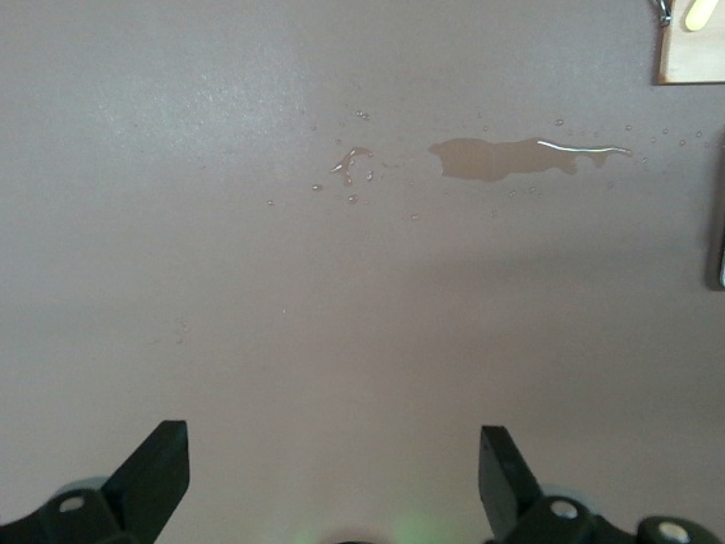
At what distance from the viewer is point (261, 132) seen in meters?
0.559

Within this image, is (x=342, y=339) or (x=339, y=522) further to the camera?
(x=339, y=522)

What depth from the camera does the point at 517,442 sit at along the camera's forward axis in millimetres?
660

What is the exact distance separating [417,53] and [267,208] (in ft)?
0.791

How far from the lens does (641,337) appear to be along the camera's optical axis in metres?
0.619

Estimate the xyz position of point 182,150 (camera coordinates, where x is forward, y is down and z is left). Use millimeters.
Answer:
(566, -139, 207)

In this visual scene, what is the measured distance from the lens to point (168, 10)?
52.7 cm

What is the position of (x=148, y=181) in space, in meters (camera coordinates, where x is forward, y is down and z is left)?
(0.575, -0.106, 0.249)

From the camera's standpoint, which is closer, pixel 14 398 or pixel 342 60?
pixel 342 60

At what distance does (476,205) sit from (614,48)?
22.3 cm

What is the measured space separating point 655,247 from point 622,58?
223 millimetres

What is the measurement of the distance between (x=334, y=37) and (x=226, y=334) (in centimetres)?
37.2

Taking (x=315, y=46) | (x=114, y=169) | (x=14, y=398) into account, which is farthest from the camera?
(x=14, y=398)

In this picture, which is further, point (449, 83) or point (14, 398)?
point (14, 398)

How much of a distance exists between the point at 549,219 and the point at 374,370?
0.283 metres

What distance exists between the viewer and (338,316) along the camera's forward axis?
0.617 m

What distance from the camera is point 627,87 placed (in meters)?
0.541

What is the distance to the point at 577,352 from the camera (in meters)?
0.625

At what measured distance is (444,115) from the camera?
0.552 m

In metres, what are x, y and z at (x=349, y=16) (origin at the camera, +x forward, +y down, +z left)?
(0.526, -0.275, 0.014)

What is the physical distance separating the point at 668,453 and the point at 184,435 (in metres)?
0.716

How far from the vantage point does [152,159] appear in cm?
56.9

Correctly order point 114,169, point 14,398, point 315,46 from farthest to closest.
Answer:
point 14,398 → point 114,169 → point 315,46
